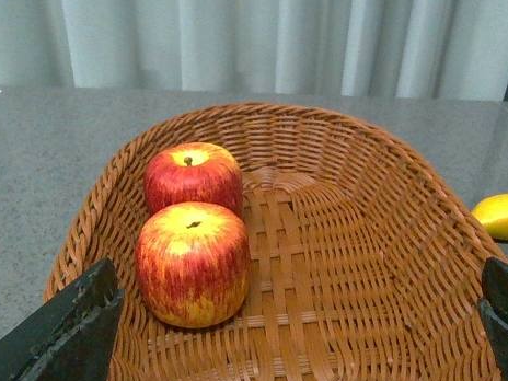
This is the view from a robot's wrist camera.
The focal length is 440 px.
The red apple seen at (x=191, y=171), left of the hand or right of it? left
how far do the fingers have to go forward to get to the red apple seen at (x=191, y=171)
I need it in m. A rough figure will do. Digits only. 0.18
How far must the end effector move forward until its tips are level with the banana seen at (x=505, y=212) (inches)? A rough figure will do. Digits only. 8
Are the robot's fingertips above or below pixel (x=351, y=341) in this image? above
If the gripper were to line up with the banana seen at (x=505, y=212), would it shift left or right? right
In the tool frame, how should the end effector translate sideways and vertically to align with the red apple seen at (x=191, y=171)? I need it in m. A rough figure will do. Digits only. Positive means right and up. (-0.05, -0.08)
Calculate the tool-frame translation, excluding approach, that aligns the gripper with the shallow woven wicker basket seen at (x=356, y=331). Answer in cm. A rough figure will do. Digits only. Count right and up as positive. (+5, -14)
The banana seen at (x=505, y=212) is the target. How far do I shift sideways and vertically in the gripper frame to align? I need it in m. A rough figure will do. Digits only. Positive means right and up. (+0.19, -0.13)
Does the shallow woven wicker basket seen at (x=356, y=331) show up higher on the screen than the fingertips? no
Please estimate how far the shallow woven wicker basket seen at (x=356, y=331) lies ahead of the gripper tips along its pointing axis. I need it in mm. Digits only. 101
